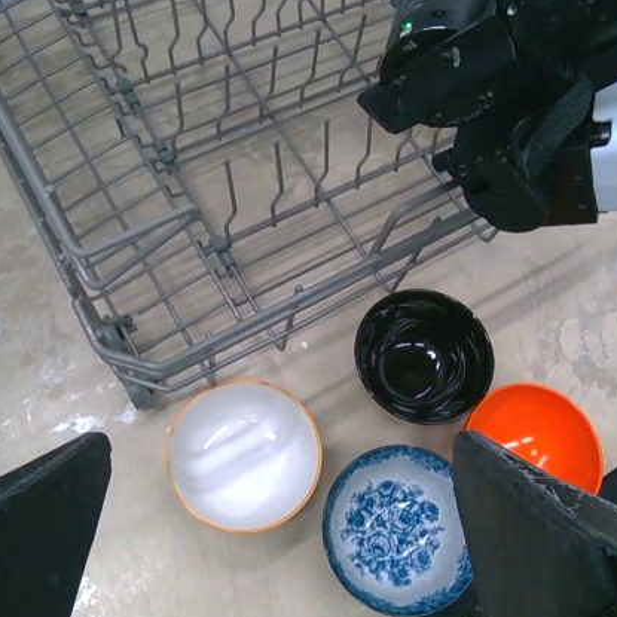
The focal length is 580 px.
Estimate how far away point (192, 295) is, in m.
0.510
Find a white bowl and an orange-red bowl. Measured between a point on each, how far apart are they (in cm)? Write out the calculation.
White bowl: at (243, 452), depth: about 45.7 cm
Orange-red bowl: at (528, 417), depth: about 47.3 cm
Gap across the image: about 23.3 cm
Depth gap = 47.3 - 45.7 = 1.6 cm
Straight-line distance = sqrt(gap across the image^2 + depth gap^2) = sqrt(23.3^2 + 1.6^2) = 23.4 cm
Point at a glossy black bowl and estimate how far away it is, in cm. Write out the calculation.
Pixel: (421, 345)
Opposite edges: (356, 356), (494, 356)
Apparent size = 494 - 356 = 138 px
Real size: about 11.1 cm
Depth = focal length * real size / apparent size = 580 * 11.1 / 138 = 46.7 cm
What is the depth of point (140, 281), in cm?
50.9
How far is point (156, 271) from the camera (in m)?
0.514
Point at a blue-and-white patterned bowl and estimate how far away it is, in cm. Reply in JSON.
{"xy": [391, 531], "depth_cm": 45.6}
